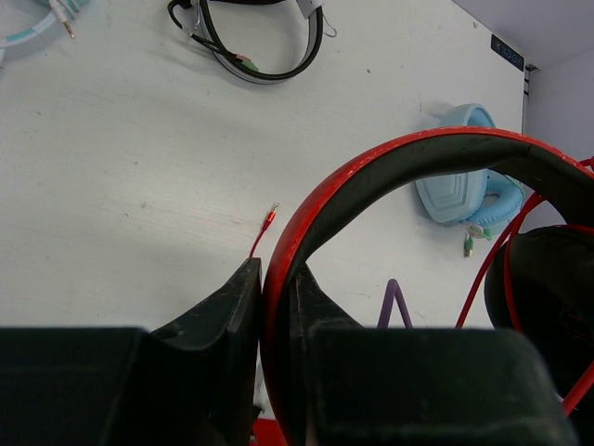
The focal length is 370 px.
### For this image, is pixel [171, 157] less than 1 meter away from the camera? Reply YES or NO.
YES.

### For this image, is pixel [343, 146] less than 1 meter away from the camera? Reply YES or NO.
YES.

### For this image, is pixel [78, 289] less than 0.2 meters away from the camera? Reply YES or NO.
NO.

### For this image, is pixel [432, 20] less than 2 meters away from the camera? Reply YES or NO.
YES.

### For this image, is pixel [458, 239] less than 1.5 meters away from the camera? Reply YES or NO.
YES.

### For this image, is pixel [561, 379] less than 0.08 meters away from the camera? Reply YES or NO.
NO.

